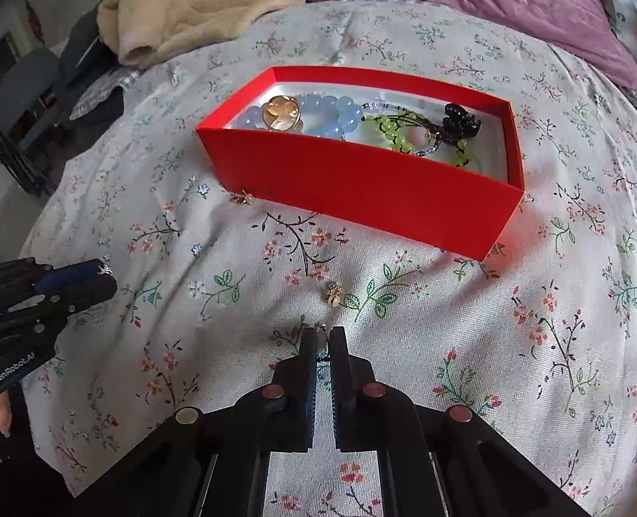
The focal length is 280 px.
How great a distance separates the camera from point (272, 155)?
14.2cm

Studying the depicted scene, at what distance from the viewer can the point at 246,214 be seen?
0.581ft

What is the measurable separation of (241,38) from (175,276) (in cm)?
41.8

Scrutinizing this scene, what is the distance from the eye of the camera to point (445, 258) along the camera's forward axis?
0.140 meters

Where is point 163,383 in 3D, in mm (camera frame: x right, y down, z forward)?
(-88, 70, 129)

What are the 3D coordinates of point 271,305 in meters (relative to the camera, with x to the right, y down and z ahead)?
(-0.025, 0.025, 0.145)

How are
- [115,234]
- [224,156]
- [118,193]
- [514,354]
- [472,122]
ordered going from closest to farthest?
[514,354] → [472,122] → [224,156] → [115,234] → [118,193]

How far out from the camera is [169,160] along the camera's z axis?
8.74 inches

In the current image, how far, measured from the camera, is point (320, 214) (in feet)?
0.542

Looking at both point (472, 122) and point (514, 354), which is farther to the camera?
point (472, 122)

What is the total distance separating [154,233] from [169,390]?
112 millimetres

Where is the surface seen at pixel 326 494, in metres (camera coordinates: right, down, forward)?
(0.003, 0.105, 0.091)

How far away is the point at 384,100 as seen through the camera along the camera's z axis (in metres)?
0.163

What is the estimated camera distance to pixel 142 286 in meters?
0.161

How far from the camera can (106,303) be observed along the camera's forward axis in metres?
0.157

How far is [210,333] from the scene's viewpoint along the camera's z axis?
14.1cm

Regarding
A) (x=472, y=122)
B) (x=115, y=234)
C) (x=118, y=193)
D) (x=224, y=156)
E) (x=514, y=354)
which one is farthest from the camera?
(x=118, y=193)

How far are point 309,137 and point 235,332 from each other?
4.13 inches

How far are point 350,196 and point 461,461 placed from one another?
5.00 inches

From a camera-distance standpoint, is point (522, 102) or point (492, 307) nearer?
point (492, 307)

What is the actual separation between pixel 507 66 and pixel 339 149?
0.311 meters

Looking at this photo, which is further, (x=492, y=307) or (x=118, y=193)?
(x=118, y=193)
